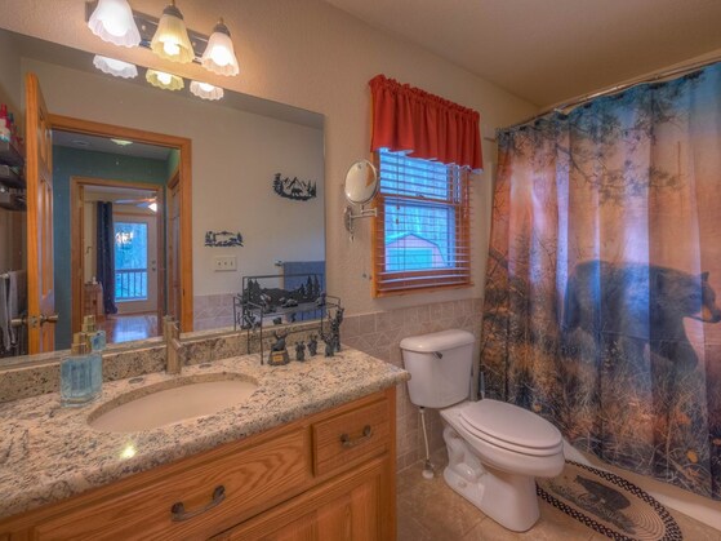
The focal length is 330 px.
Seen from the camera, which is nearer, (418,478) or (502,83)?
(418,478)

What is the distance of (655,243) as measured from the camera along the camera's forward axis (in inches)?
59.3

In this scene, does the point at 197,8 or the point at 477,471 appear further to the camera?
the point at 477,471

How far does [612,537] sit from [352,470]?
52.7 inches

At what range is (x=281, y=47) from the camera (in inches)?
54.8

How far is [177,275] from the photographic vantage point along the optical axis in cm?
125

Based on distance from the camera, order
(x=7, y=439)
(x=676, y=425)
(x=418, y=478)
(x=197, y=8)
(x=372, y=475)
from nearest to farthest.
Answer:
1. (x=7, y=439)
2. (x=372, y=475)
3. (x=197, y=8)
4. (x=676, y=425)
5. (x=418, y=478)

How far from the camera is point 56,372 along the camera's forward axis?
0.99 metres

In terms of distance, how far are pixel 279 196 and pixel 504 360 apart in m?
1.66

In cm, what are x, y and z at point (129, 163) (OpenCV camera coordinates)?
(-79, -37, 115)

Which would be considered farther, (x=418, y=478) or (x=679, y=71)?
(x=418, y=478)

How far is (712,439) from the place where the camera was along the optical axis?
1.37 meters

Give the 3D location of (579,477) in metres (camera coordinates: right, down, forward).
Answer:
(1.22, 1.15, 1.79)

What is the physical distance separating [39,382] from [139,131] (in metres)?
0.83

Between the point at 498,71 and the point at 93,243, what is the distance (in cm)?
227

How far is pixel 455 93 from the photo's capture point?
1.97 m

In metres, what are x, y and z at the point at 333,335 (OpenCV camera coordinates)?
(-0.11, 0.26, 1.33)

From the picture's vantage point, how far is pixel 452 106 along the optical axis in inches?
73.3

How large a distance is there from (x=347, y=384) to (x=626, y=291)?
151 cm

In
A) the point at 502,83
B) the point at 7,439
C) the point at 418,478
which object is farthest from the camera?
the point at 502,83

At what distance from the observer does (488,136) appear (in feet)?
7.03

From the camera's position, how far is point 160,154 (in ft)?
3.92

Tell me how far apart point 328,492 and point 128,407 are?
618 mm
